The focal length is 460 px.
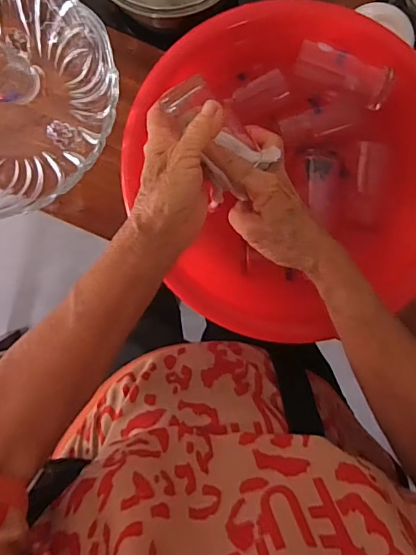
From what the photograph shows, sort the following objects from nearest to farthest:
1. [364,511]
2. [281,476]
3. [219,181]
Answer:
1. [364,511]
2. [281,476]
3. [219,181]

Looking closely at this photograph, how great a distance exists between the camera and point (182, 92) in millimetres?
355

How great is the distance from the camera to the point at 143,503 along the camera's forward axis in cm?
29.6

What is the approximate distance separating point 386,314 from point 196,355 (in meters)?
0.169

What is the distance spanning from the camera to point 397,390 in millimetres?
366

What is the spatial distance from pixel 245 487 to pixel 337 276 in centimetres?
15.2

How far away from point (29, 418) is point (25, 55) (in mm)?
353

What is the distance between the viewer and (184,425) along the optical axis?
1.255ft

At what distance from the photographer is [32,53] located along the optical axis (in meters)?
0.446

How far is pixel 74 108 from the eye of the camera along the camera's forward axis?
1.489ft

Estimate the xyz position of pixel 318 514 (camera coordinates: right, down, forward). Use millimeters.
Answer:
(61, 122, 294)

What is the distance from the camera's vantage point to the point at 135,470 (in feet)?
1.060

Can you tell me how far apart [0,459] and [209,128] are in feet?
0.823

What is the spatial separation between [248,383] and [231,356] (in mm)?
31

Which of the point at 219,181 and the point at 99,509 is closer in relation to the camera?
the point at 99,509

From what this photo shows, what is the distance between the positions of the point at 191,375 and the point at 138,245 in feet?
0.477

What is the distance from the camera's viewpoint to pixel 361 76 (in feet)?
1.325

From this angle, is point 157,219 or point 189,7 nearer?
point 157,219

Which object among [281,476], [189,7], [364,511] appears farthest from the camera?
[189,7]

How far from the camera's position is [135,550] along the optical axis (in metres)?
0.269

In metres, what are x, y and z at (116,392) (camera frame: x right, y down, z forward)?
(-0.079, 0.091, 0.445)

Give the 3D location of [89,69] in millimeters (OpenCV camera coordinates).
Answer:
(-118, -208, 426)

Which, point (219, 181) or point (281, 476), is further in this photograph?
point (219, 181)
